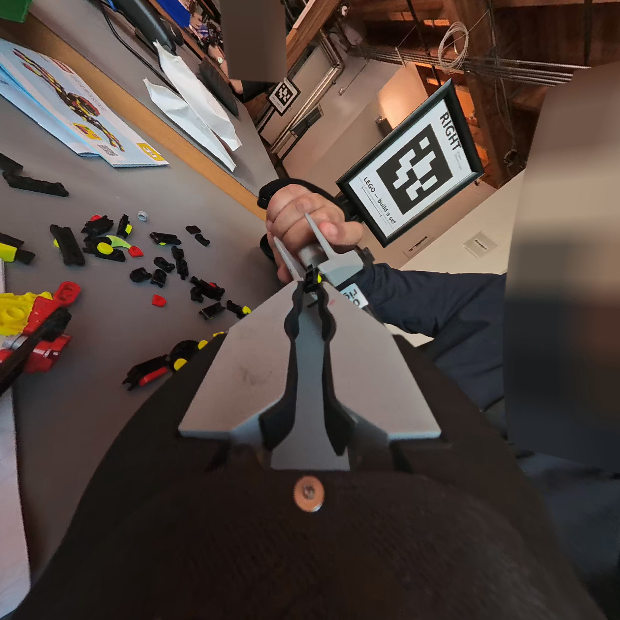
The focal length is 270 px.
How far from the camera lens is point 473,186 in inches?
167.74

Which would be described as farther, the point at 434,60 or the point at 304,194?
the point at 434,60

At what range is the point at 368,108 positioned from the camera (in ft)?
16.023

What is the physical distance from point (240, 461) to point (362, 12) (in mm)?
7299

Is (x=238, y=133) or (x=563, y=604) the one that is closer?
(x=563, y=604)

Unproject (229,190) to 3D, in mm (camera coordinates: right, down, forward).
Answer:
(-127, -188, 418)

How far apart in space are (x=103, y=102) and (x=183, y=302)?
302 mm

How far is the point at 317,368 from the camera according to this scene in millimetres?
282

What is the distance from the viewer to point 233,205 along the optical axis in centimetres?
40.7

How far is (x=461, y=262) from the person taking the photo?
2921mm

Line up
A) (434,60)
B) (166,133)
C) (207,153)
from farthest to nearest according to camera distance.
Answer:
(434,60) > (207,153) > (166,133)

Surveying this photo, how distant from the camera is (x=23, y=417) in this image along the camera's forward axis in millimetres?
101

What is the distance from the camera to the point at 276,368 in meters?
0.081

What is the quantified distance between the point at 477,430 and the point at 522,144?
213.18 inches

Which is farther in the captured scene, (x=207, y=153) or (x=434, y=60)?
(x=434, y=60)

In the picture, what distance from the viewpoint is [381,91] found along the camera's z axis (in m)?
4.752

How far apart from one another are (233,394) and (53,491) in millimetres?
83

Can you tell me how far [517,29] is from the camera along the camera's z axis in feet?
10.076

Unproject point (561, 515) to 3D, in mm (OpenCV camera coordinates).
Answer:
(260, 213, 274)

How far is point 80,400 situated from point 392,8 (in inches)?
252.41

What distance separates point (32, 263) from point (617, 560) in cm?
51.9

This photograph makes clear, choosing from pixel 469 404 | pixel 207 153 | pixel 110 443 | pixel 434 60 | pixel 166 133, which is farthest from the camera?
pixel 434 60

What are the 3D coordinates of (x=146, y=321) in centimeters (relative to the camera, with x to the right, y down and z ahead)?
(-10.1, 0.7, 16.6)
